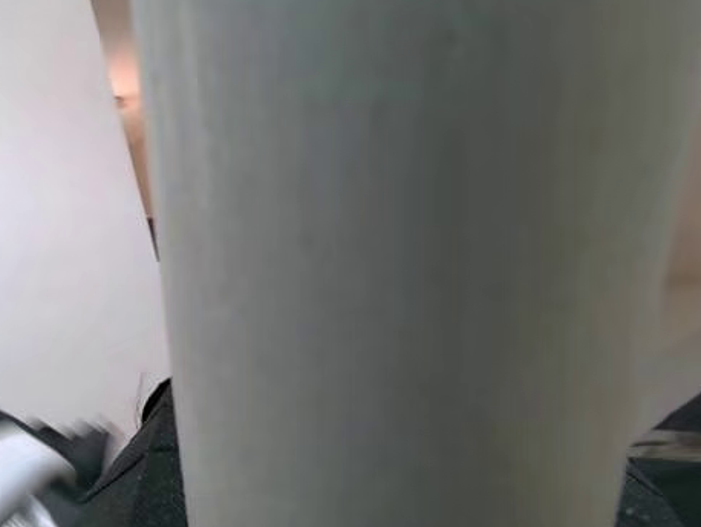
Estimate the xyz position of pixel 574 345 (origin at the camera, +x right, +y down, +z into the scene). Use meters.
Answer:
(0.018, 0.007, 0.052)

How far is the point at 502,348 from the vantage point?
0.164ft

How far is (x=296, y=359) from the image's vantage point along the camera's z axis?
51 mm

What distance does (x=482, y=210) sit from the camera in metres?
0.047

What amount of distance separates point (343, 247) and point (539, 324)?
1.7 centimetres

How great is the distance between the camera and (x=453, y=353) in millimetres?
50

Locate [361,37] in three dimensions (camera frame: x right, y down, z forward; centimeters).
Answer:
(0.1, -1.6, 4.4)

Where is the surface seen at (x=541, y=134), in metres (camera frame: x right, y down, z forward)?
(0.013, -0.009, 0.046)

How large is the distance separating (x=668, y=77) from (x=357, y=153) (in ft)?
0.077

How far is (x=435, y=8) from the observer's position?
0.043 m

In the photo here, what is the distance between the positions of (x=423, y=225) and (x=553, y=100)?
0.041ft

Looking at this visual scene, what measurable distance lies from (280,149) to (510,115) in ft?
0.054

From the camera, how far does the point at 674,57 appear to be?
48 mm

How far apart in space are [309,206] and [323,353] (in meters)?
0.012

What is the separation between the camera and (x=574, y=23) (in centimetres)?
4.4

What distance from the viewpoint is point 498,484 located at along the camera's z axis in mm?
54

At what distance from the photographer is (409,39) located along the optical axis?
0.144 feet
